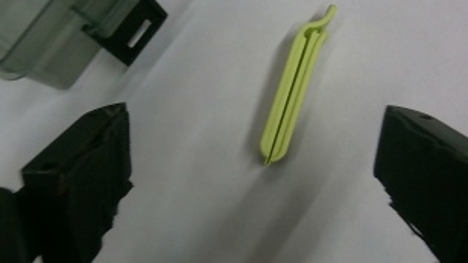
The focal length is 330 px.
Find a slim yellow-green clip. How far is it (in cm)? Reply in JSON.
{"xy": [294, 93], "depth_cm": 12.4}
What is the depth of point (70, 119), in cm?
13.7
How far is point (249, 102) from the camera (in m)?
0.135
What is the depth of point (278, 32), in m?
0.139
